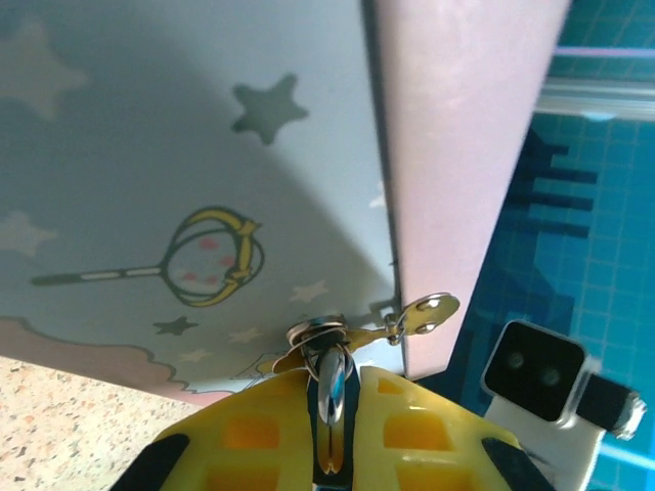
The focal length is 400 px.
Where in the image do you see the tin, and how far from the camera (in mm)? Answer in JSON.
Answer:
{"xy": [155, 153], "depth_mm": 34}

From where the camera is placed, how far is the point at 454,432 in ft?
0.21

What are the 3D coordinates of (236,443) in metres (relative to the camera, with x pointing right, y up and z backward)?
(-0.016, -0.034, -0.068)

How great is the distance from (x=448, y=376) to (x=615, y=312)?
9.85 inches

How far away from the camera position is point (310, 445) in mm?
61

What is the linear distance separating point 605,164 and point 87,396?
0.70 meters

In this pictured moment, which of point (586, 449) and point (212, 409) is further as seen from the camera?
point (586, 449)

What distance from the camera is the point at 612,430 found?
0.18 m

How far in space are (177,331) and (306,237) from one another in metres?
0.03

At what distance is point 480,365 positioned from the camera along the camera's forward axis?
59.2 cm

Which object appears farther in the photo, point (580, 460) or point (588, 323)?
point (588, 323)

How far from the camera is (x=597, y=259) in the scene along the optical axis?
0.58 meters

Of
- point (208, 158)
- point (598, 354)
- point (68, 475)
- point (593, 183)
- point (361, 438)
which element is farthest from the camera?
point (593, 183)

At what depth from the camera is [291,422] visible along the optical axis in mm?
67

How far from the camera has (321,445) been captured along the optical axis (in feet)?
0.22

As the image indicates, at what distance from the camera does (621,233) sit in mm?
573

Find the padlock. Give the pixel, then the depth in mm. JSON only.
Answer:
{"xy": [330, 397], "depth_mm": 65}

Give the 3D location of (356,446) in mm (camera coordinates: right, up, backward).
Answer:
(5, -31, -62)
